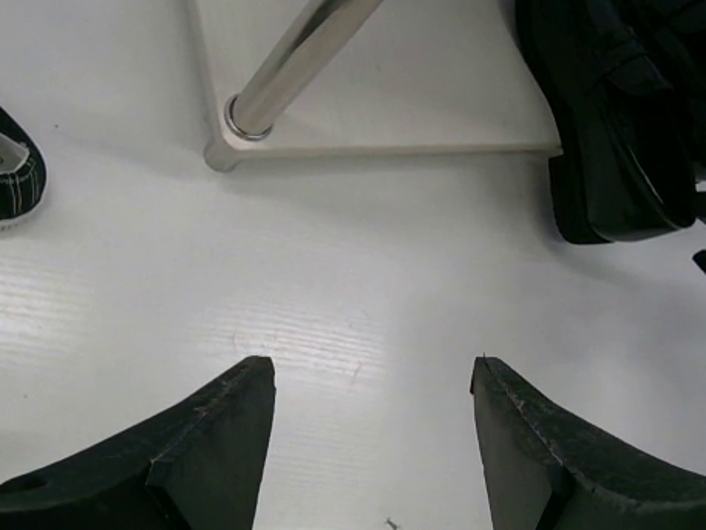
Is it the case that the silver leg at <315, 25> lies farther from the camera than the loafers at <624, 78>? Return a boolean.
False

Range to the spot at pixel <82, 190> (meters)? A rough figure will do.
It's about 0.39 m away.

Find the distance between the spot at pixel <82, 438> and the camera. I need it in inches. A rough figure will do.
About 14 in from the camera.

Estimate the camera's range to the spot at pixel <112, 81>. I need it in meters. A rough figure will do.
0.41 m, roughly.

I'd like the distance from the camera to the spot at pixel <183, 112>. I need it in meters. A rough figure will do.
It's 0.43 m away.

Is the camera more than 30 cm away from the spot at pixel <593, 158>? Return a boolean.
True

